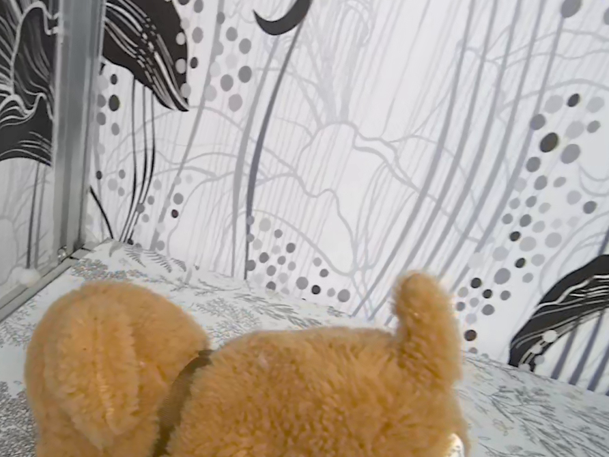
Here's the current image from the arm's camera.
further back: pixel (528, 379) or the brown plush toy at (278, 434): pixel (528, 379)
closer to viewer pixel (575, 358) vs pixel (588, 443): pixel (588, 443)
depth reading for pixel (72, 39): 468 millimeters
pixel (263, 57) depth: 499 millimeters
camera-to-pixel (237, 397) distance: 203 millimeters
